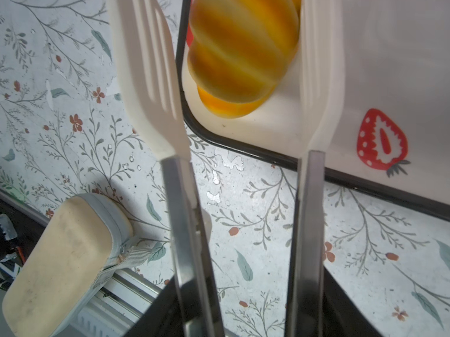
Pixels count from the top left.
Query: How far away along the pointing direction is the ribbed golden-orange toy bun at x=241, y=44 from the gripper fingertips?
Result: Around 54mm to go.
